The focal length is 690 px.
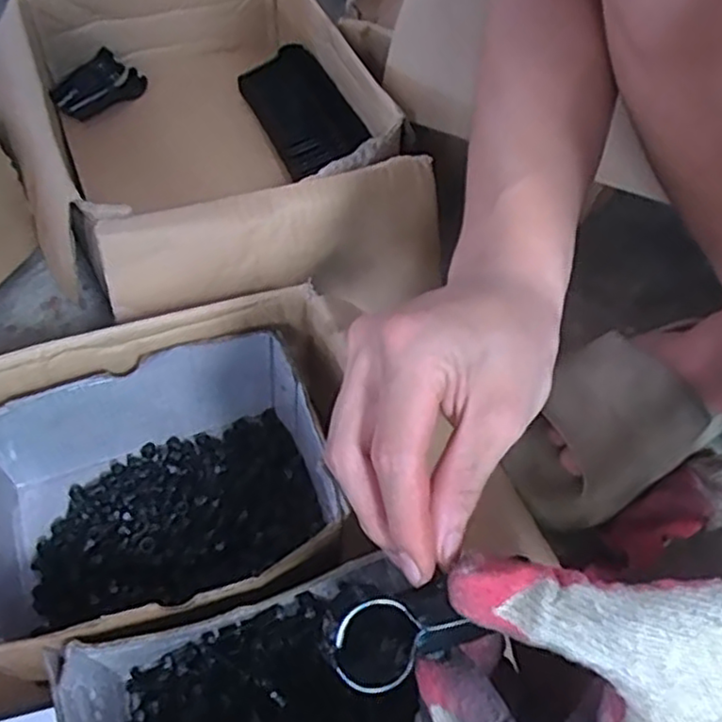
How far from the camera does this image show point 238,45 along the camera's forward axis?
771 millimetres

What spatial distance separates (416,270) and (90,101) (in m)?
0.40

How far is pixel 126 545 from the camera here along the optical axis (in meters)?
0.45

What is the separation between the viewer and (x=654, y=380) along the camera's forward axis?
1.559 ft

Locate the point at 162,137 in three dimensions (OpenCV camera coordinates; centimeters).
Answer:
(-20.9, -23.6, 70.8)

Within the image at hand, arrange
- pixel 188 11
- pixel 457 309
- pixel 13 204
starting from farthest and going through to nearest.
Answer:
1. pixel 188 11
2. pixel 13 204
3. pixel 457 309

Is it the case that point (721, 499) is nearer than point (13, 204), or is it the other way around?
point (721, 499)

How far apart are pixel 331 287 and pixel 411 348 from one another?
29.3 centimetres

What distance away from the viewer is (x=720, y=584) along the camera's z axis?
0.23 m

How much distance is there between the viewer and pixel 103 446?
0.48 m

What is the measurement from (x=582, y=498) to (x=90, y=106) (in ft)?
1.98

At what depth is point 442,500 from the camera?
26.3 centimetres

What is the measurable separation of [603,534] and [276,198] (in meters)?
0.33

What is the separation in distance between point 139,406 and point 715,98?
14.61 inches

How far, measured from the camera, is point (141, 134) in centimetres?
70.0

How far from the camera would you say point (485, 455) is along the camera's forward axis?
27.0 centimetres

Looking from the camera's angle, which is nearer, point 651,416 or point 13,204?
point 651,416

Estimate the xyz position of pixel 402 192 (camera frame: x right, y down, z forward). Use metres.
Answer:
(0.031, -0.131, 0.530)

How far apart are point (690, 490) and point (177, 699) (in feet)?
1.20

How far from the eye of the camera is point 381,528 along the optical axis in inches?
10.37

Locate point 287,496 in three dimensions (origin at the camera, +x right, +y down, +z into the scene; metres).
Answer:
(-0.050, 0.091, 0.467)

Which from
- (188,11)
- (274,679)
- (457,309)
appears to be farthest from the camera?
(188,11)
